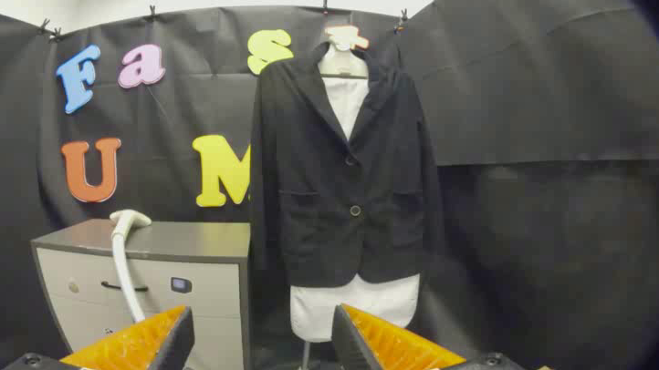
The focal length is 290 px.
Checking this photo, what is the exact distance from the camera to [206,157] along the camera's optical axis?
1.036 meters

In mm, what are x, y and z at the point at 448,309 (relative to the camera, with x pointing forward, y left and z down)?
(989, -496, 541)

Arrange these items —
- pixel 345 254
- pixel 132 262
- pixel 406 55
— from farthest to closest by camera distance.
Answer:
pixel 406 55 → pixel 345 254 → pixel 132 262

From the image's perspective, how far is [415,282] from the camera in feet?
2.236

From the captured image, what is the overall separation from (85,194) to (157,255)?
842 millimetres

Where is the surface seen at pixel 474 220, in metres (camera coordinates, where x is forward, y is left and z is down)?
(0.874, -0.482, 0.123)

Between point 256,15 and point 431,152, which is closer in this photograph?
point 431,152

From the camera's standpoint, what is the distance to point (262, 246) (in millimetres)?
636

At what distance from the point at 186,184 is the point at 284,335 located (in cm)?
90.3

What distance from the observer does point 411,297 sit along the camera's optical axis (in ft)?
2.232

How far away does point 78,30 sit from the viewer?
2.773 ft

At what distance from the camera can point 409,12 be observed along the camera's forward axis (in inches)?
47.26

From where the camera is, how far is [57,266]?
0.415m

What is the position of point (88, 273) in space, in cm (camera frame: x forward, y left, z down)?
(43.5, 49.5, 21.8)

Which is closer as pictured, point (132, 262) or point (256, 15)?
point (132, 262)

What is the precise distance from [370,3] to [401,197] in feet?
3.782

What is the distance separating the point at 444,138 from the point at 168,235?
0.930 meters

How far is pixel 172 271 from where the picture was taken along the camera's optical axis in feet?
1.578

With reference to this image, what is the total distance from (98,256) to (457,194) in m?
1.050

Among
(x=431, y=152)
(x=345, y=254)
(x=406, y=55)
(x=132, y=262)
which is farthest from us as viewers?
(x=406, y=55)

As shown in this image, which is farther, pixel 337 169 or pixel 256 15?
pixel 256 15

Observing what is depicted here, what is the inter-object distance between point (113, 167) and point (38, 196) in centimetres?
47.2

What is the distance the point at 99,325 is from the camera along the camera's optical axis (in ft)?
1.450
